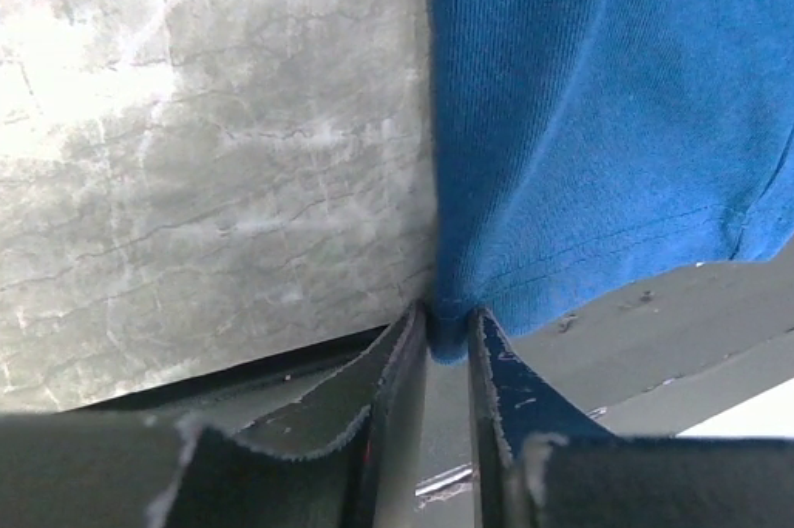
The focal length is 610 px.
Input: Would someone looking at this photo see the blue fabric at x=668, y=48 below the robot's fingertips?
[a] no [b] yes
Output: [a]
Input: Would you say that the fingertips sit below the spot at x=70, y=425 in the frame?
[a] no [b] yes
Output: [a]
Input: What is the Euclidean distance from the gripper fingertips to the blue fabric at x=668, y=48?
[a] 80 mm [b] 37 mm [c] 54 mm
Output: [a]
